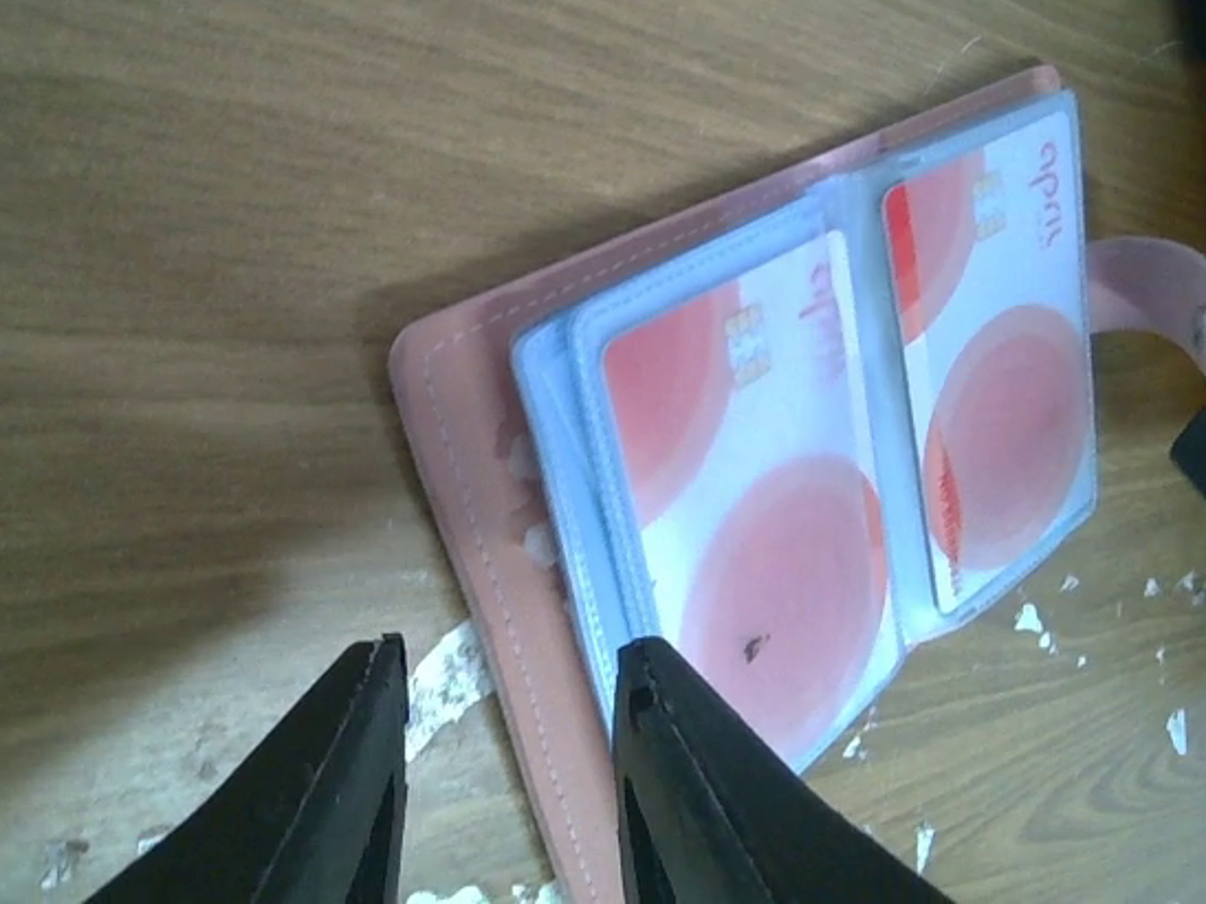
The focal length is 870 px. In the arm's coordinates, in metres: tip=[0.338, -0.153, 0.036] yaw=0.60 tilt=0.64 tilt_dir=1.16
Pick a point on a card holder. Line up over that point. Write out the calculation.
Card holder: at (793, 491)
Where the gripper would land: (410, 621)
Gap right in the image: about 0.061 m
Gap up in the image: about 0.011 m
Image right, in the arm's axes = (cos(yaw), sin(yaw)) = (cos(0.60), sin(0.60)) = (0.825, 0.565)
Image up, in the arm's axes = (-sin(yaw), cos(yaw)) = (-0.565, 0.825)
Move = gap right * image right + gap up * image up = 0.061 * (0.825, 0.565) + 0.011 * (-0.565, 0.825) = (0.044, 0.044) m
Target = tip + move = (0.338, -0.153) + (0.044, 0.044) = (0.382, -0.109) m
Length of the move = sqrt(0.044^2 + 0.044^2) = 0.062 m
Lined up already (within 0.02 m)? 0.062 >= 0.02, so no
